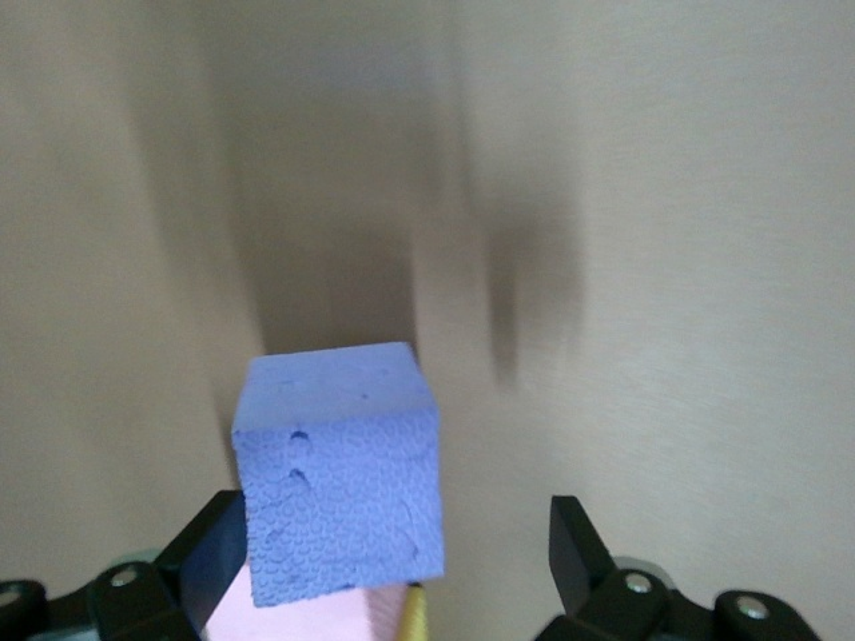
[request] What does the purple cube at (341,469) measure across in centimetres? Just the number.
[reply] 4.8
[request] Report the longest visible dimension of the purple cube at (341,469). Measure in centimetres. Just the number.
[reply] 7.3
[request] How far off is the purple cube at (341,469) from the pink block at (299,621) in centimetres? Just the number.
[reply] 9.0
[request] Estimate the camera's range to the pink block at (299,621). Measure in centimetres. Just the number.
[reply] 17.9
